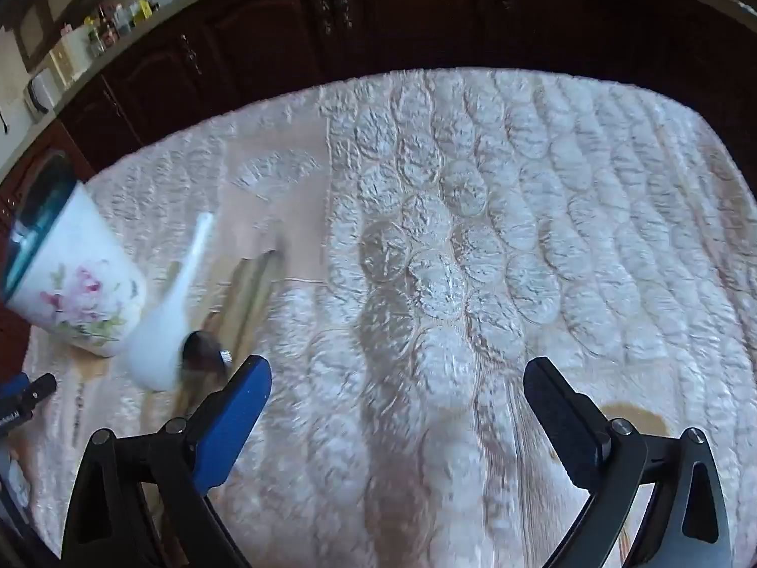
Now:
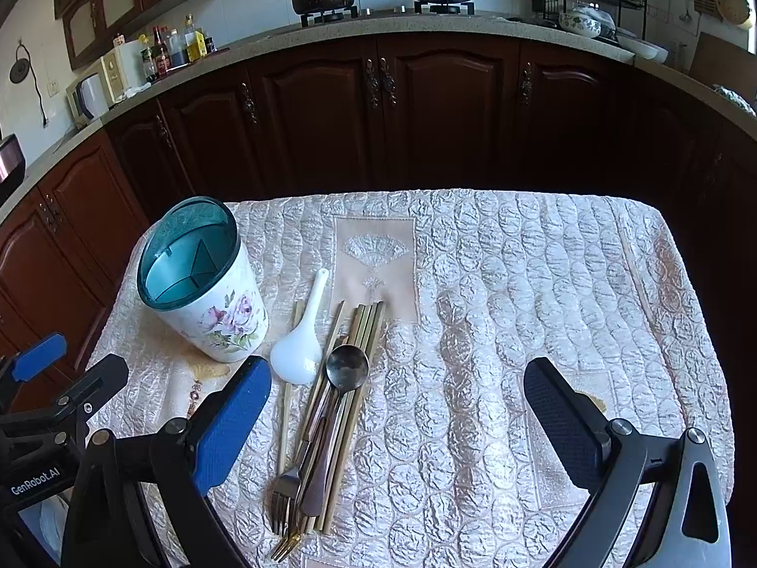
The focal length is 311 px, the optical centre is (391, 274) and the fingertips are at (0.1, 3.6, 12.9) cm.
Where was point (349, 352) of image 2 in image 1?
[193, 344]
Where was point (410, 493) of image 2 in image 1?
out of view
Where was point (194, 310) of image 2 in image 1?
[25, 299]
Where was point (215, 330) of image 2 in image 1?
[61, 320]
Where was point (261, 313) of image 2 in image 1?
[127, 288]
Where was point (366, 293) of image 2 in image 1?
[256, 240]
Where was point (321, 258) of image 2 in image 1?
[207, 199]
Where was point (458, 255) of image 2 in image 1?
[399, 163]
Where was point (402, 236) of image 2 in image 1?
[311, 147]
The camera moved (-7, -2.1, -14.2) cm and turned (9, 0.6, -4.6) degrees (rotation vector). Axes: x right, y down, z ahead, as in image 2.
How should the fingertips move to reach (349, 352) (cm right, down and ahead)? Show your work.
Match in image 1: (193, 344)
Lens distortion: too large to triangulate
Estimated depth: about 27.7 cm
Right of the camera: about -3.9 cm
Down from the camera: about 7.2 cm
Offset = (right, down, depth) - fingertips = (-3.9, 7.2, 27.7) - (0.1, 3.6, 12.9) = (-4.0, 3.6, 14.8) cm
If I closed now, would that point be between the fingertips? no
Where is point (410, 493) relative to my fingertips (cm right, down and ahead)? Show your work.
Match in image 1: out of view, so can't triangulate
Estimated depth: about 20.3 cm
Right of the camera: about 1.5 cm
Down from the camera: about 17.5 cm
Offset = (right, down, depth) - fingertips = (1.5, 17.5, 20.3) - (0.1, 3.6, 12.9) = (1.4, 13.9, 7.4) cm
If I closed now, would that point be between the fingertips? no
